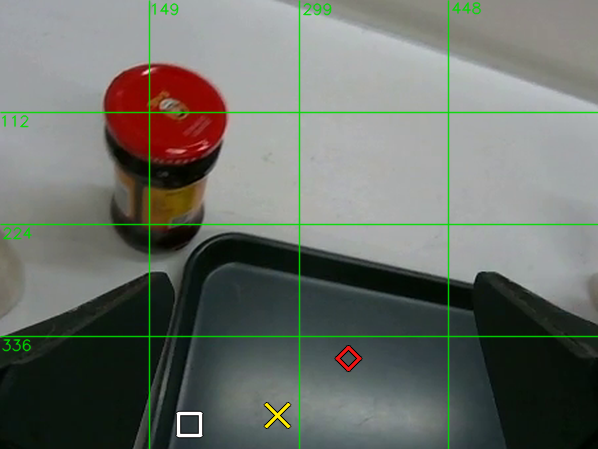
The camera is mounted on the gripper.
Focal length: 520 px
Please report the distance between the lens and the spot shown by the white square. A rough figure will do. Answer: 34 centimetres
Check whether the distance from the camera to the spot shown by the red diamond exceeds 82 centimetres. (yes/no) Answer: No
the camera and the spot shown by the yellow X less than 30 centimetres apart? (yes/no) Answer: No
